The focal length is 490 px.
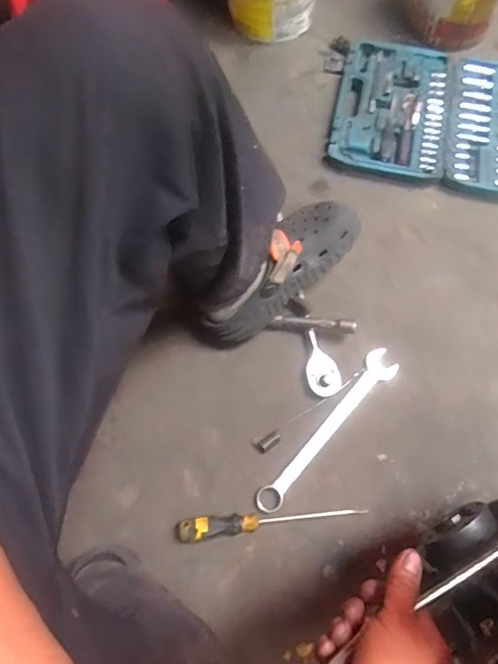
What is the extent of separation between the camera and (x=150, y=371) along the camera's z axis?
72.4cm

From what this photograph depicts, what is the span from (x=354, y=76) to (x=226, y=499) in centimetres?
75.9

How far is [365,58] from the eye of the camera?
0.883 meters

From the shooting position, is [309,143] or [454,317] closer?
[454,317]

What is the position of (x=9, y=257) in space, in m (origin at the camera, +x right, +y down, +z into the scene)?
(-0.141, -0.045, 0.296)

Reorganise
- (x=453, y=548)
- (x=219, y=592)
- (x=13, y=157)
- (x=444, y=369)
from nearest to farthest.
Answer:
(x=13, y=157)
(x=453, y=548)
(x=219, y=592)
(x=444, y=369)

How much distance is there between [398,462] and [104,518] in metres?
0.412

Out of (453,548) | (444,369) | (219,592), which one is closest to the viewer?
(453,548)

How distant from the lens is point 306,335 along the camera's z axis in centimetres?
73.8

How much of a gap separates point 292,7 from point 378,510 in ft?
2.864

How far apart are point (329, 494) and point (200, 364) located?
258mm

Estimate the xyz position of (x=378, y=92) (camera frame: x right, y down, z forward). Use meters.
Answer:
(0.235, -0.433, 0.856)

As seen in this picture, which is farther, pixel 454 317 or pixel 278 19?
pixel 278 19

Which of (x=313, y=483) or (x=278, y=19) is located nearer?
(x=313, y=483)

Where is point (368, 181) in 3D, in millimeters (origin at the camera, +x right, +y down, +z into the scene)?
(209, -264, 836)

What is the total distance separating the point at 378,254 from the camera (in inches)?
31.48

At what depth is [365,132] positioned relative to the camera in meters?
0.832

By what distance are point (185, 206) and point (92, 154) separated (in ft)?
0.245

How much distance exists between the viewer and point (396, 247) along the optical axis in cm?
80.0

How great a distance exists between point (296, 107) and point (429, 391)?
0.563 m

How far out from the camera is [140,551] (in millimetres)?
675

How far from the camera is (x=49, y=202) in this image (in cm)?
28.5

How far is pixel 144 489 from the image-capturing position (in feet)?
2.293
